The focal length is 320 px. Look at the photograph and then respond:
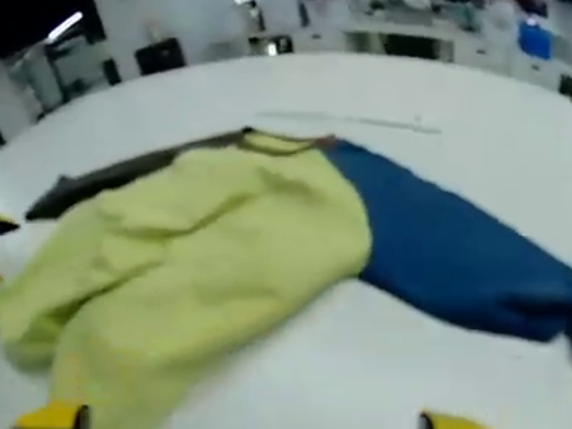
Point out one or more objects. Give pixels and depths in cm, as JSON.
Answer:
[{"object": "blue sleeve", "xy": [489, 274], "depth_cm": 18.9}, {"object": "white strip", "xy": [346, 121], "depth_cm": 44.3}, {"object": "black sleeve", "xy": [127, 171], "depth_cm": 38.6}]

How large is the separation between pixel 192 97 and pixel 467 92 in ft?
2.017

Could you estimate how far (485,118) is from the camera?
1.431 ft

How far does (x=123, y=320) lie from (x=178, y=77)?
108.2 centimetres

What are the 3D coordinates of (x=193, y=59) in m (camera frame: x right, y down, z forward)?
(-0.766, -1.419, 2.520)

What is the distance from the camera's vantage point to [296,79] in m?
0.688

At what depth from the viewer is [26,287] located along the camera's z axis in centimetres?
23.2

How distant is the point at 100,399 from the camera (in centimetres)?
13.7

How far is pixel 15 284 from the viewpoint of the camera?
23.8 cm

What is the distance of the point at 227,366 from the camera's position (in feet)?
0.533

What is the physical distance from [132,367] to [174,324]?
0.038m

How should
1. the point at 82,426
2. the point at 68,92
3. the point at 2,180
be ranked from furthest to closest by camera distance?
the point at 68,92, the point at 2,180, the point at 82,426

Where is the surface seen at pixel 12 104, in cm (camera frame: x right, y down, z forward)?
(-452.9, -217.2, 371.6)

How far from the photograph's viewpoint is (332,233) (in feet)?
0.795

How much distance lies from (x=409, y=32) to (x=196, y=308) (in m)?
2.566

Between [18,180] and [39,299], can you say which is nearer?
[39,299]

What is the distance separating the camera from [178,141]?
1.545ft

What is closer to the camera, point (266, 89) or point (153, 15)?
point (266, 89)
